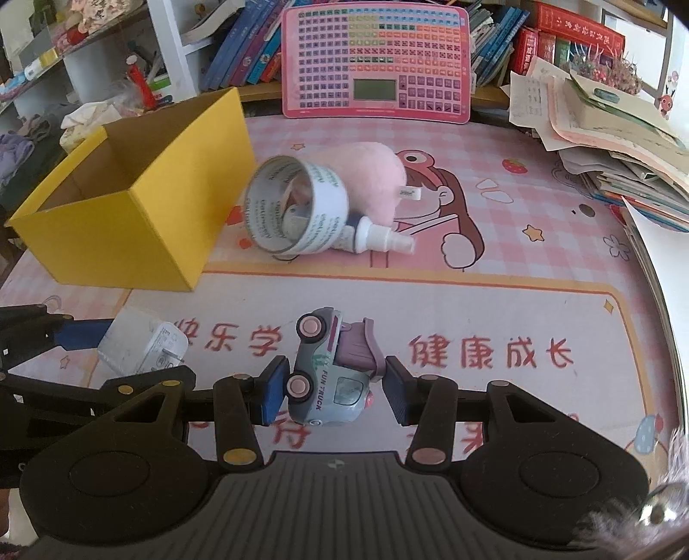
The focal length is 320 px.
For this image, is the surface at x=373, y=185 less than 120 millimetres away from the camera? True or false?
False.
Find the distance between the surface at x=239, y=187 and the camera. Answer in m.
0.365 metres.
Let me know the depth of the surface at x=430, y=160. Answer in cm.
38.2 centimetres.
